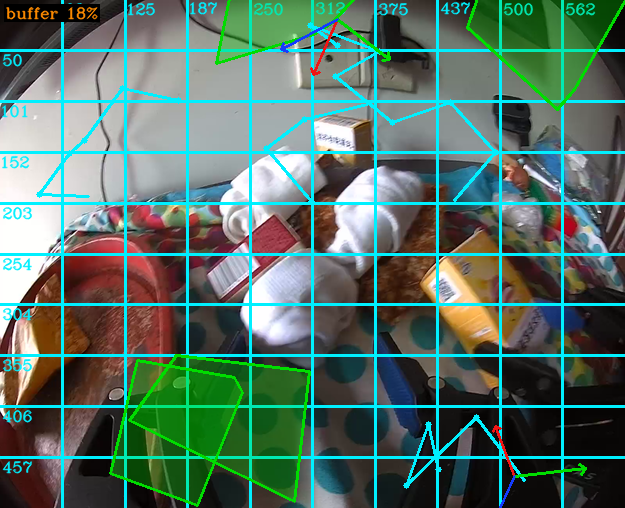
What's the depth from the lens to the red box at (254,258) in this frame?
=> 0.133 metres
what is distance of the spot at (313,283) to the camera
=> 0.109 metres
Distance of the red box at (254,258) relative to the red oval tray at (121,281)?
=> 0.157 metres
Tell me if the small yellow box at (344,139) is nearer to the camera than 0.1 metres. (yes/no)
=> no
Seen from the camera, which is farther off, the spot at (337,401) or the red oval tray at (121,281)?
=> the red oval tray at (121,281)
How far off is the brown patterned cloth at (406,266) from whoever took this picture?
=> 0.142 metres
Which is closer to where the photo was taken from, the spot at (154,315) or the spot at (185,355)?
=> the spot at (185,355)
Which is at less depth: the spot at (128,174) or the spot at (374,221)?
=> the spot at (374,221)
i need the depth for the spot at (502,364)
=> 0.085 metres
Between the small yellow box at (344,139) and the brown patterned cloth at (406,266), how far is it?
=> 0.125 metres
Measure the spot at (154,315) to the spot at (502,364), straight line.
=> 0.225 metres
